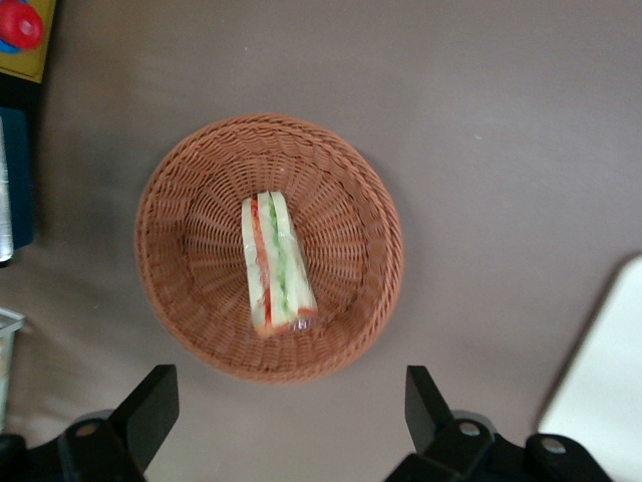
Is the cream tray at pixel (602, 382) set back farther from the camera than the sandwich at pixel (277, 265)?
Yes.
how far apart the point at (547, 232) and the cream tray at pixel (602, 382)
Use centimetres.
The distance is about 19.0 centimetres.
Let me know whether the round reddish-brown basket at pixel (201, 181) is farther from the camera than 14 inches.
Yes.
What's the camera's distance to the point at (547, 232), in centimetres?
It's roughly 42.3 centimetres from the lens.
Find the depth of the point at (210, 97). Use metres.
0.438 metres or so.
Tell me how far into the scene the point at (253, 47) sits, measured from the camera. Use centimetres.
42.1 centimetres or so.
